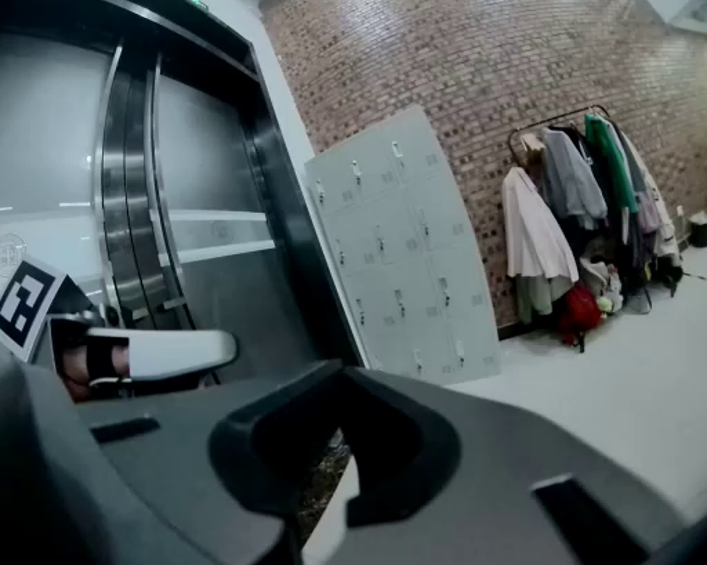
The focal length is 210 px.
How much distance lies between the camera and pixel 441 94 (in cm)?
121.1

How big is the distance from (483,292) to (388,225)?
0.709m

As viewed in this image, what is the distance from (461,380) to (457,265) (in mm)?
815

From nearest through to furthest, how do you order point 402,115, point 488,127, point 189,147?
point 189,147, point 402,115, point 488,127

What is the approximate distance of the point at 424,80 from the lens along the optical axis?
3.968ft

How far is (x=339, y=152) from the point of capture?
47.70 inches

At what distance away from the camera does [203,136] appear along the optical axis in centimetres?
86.7

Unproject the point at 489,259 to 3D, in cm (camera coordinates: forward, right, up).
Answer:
(145.6, 105.3, 15.8)

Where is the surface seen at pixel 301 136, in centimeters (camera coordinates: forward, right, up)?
(155.2, -46.0, 130.6)

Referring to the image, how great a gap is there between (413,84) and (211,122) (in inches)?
62.78

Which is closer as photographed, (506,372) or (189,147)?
(189,147)

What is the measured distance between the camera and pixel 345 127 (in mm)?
1525

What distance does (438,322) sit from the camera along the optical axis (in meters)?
1.294

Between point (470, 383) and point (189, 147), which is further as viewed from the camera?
point (470, 383)

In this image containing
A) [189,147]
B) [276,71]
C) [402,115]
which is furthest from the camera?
[276,71]

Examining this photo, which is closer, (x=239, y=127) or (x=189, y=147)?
(x=189, y=147)

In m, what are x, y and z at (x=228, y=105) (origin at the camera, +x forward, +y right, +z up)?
(1.025, -0.900, 1.252)

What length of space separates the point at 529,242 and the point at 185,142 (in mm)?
2083

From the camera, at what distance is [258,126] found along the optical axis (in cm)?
115.2

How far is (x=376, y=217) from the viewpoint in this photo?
125.1cm

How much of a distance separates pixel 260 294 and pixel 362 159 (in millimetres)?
1030

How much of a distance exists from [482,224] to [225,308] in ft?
5.775

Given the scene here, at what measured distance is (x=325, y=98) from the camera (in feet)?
4.918
